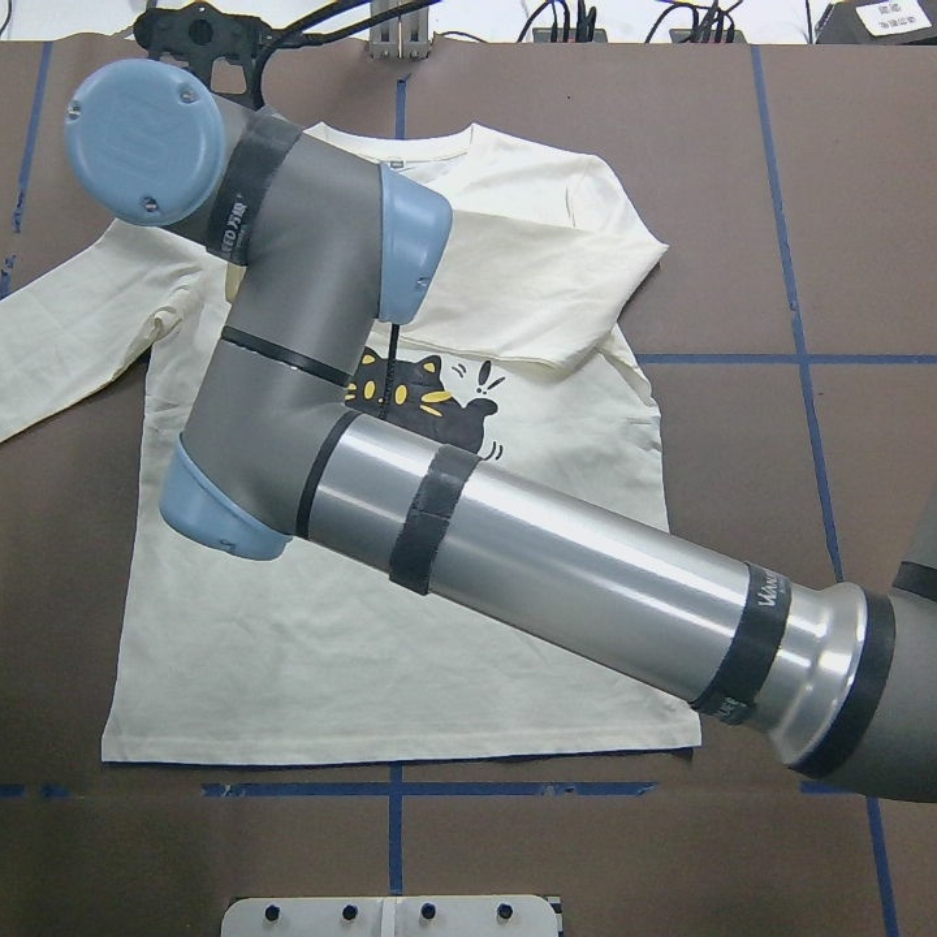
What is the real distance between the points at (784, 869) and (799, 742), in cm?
38.7
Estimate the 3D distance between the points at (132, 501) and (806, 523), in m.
0.63
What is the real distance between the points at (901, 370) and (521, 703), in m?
0.50
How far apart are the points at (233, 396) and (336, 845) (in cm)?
44.0
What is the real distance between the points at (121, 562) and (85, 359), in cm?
21.2
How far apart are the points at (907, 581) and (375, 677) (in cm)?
46.0
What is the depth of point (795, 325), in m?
0.92
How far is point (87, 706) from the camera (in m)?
0.78
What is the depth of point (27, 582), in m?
0.82
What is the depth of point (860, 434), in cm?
87.0
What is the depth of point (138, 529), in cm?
83.1
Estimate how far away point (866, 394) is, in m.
0.89
